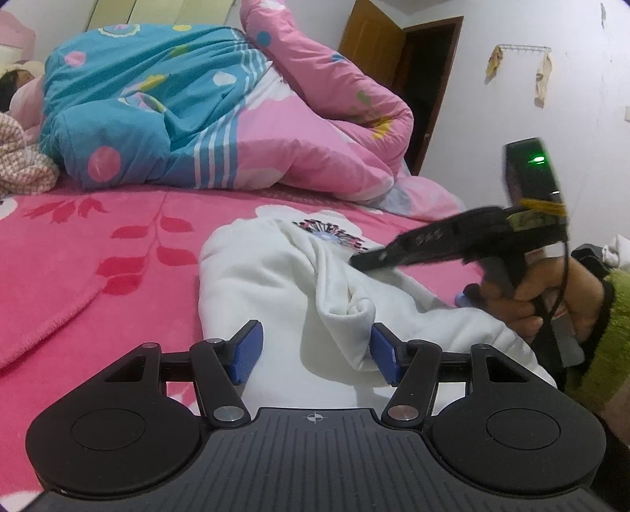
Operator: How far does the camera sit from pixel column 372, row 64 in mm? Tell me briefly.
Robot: Pixel column 372, row 64 sits about 2215 mm away.
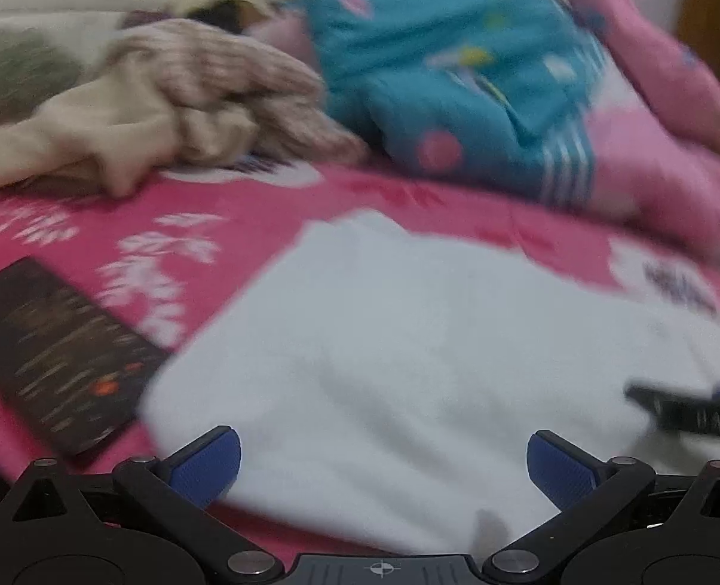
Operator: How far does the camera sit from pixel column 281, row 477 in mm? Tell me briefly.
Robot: Pixel column 281, row 477 sits about 144 mm away.
